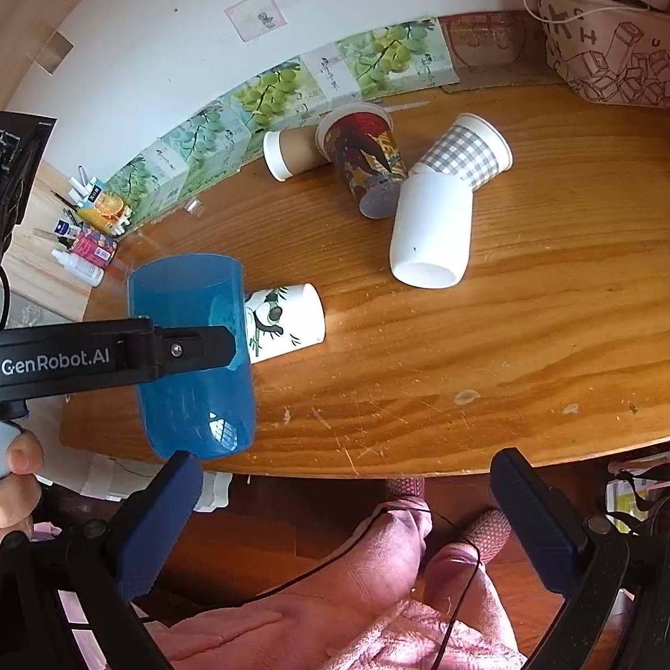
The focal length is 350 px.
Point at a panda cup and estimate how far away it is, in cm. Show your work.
Pixel: (287, 321)
Opposite edges: (278, 287), (290, 352)
Span in pixels = sqrt((290 - 278)**2 + (352 - 287)**2) = 66 px
Physical span ~ 5.5 cm
Distance from the camera = focal length * physical span / span in pixels = 350 * 5.5 / 66 = 29.2 cm
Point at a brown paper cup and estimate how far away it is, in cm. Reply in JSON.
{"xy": [292, 150], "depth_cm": 36.2}
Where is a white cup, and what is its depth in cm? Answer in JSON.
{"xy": [432, 237], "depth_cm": 24.5}
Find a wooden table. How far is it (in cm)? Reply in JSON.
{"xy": [539, 315], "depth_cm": 24.5}
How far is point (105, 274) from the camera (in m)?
0.585
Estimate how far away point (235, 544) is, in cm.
109.1
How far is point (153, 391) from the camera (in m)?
0.150
